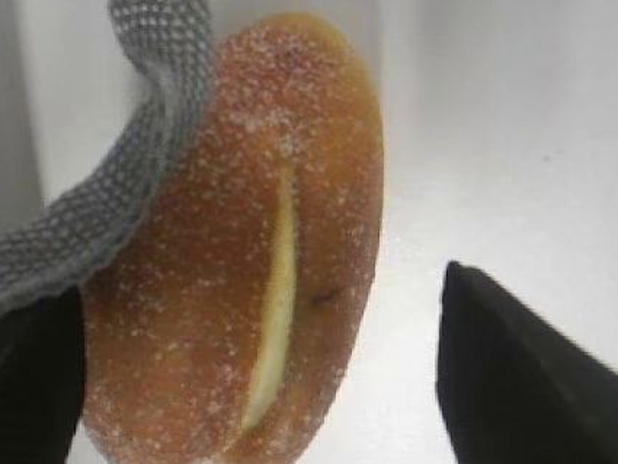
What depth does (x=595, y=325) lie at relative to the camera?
18.7 centimetres

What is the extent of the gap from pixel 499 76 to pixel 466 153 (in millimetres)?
20

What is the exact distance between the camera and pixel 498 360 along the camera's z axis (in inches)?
3.86

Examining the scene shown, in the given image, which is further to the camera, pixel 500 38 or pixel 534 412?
pixel 500 38

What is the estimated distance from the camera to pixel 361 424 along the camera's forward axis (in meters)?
0.20

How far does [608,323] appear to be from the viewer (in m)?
0.19

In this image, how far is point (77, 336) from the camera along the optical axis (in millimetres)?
117

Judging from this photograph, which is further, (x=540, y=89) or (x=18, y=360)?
(x=540, y=89)

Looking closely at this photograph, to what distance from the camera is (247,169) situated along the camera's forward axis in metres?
0.13

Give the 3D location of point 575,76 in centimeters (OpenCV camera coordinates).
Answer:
(6.3, -3.7, 17.1)

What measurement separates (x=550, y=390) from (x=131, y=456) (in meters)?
0.09

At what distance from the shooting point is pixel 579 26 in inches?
6.59

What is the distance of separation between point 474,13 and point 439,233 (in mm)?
55

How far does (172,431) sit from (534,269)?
0.10 m

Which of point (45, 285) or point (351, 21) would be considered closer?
point (45, 285)

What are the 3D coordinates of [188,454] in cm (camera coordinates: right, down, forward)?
(-2.3, 4.2, 13.9)

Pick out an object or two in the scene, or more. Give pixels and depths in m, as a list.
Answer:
- bread [249, 285]: 0.130 m

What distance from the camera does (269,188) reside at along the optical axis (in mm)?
129
